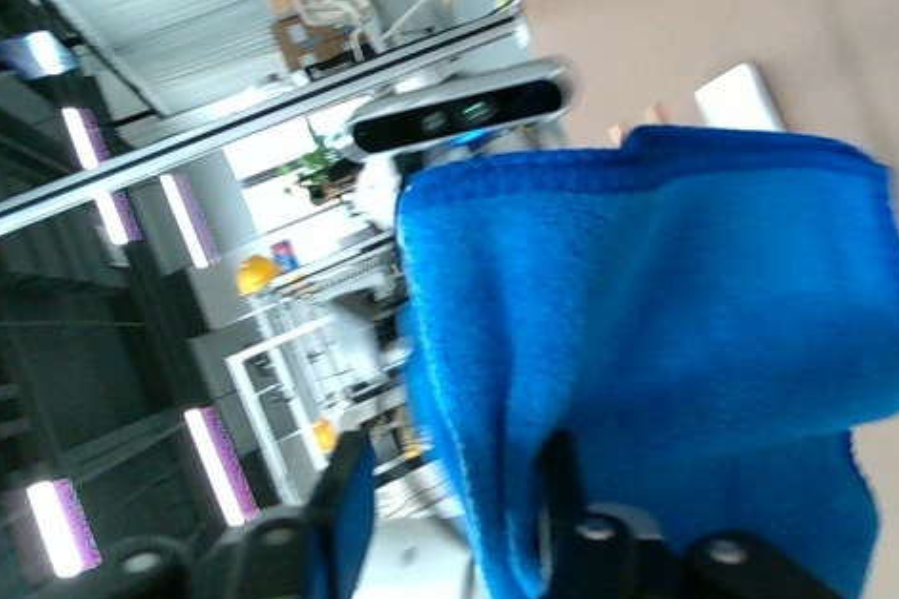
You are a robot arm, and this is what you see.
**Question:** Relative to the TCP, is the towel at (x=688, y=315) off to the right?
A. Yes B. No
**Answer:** A

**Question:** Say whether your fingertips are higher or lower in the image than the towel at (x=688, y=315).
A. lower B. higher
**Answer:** A

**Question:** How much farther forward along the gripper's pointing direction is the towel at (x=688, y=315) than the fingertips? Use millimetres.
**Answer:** 6 mm

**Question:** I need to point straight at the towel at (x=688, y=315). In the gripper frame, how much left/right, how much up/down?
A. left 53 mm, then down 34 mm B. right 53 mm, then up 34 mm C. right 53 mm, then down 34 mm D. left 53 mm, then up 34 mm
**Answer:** B

